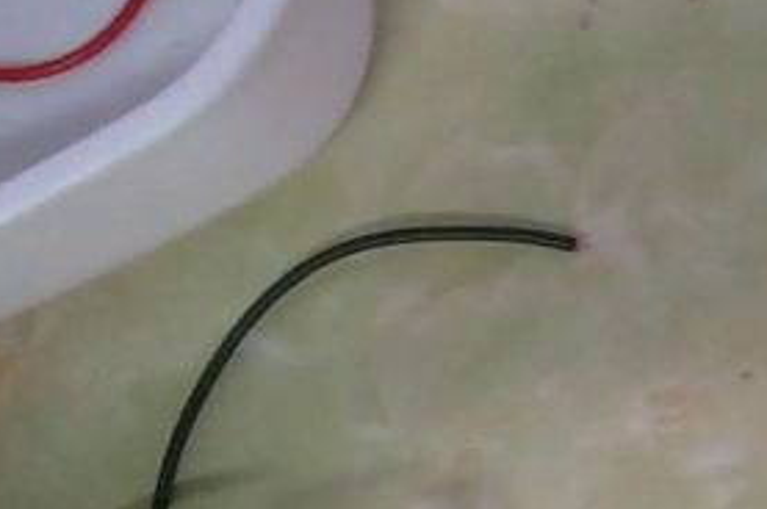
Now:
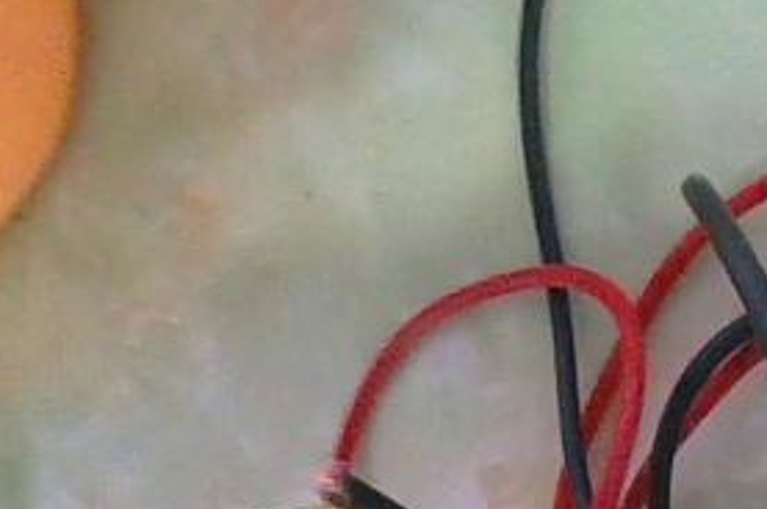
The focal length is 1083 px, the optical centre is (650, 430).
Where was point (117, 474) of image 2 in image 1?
out of view
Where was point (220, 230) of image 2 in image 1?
out of view
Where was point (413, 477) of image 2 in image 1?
out of view
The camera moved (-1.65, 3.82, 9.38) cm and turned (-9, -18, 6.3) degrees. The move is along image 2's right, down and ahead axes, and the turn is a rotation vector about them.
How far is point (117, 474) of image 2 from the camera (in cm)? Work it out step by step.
Same point in image 1: out of view, so can't triangulate
Estimated depth ≈ 21.1 cm
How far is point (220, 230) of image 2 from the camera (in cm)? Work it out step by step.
Same point in image 1: out of view, so can't triangulate
Estimated depth ≈ 19.3 cm
